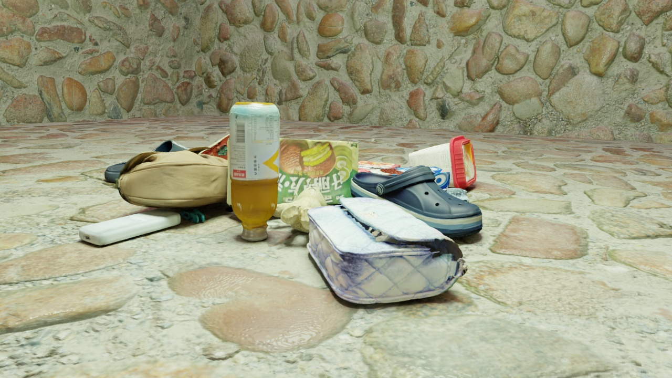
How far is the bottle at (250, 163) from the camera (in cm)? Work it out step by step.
Opposite edges: (253, 102), (253, 241)
Real span ≈ 19.2 cm
Span in pixels = 241 - 102 = 139 px
Focal length ≈ 480 px
Depth = focal length × real span / span in pixels = 480 × 19.2 / 139 = 66.3 cm
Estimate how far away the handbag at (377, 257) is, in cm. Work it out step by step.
Opposite edges: (308, 250), (461, 251)
Real span ≈ 17.9 cm
Span in pixels = √((461 - 308)² + (251 - 250)²) = 153 px
Depth = focal length × real span / span in pixels = 480 × 17.9 / 153 = 56.2 cm
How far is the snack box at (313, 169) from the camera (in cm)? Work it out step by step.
Opposite edges: (279, 171), (357, 171)
Real span ≈ 13.5 cm
Span in pixels = 357 - 279 = 78 px
Depth = focal length × real span / span in pixels = 480 × 13.5 / 78 = 83.1 cm
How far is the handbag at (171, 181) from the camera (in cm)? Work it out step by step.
Opposite edges: (116, 185), (227, 175)
Real span ≈ 18.4 cm
Span in pixels = √((227 - 116)² + (185 - 175)²) = 111 px
Depth = focal length × real span / span in pixels = 480 × 18.4 / 111 = 79.6 cm
